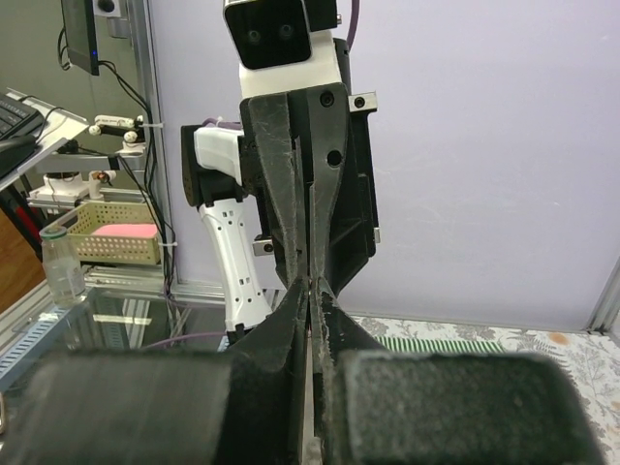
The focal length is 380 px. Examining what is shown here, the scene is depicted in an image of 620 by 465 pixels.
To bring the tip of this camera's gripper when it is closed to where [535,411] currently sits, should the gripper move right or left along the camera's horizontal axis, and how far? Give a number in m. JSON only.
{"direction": "right", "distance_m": 0.019}

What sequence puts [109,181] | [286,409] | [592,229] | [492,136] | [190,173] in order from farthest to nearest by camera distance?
[109,181], [592,229], [492,136], [190,173], [286,409]

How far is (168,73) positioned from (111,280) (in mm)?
500

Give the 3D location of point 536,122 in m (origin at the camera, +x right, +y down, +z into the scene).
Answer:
(0.424, -0.218, 0.714)

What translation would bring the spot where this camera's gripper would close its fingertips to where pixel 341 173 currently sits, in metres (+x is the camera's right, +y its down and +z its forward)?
(0.015, -0.050, 0.039)

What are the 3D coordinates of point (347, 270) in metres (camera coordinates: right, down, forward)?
(0.019, 0.019, 0.214)

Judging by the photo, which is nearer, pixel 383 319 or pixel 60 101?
pixel 383 319

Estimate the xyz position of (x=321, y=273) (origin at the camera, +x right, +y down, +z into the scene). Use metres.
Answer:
(0.003, 0.016, 0.166)

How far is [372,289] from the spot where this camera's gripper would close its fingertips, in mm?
766

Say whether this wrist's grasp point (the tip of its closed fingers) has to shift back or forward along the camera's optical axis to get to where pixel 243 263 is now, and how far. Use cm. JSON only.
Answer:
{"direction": "forward", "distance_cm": 41.8}

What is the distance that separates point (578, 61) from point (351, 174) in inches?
27.63

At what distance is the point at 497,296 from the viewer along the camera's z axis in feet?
2.900

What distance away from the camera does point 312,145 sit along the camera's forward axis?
0.633ft

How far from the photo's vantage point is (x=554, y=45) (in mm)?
659

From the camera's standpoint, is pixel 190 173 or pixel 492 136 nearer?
pixel 190 173

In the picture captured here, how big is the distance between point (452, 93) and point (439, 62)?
0.203ft

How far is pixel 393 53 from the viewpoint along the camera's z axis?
2.232 feet

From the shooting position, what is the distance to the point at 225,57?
0.691 meters

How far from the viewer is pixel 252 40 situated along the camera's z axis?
0.198m

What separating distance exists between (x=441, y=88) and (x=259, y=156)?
613 millimetres

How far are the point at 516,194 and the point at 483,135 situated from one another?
148 mm

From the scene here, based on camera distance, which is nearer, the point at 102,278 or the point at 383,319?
the point at 383,319

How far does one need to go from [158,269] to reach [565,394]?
1.007 metres

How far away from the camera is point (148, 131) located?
0.736 meters

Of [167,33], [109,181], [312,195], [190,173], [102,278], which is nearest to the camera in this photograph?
[312,195]

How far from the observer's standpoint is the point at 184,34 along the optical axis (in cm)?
67.8

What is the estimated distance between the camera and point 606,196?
766 millimetres
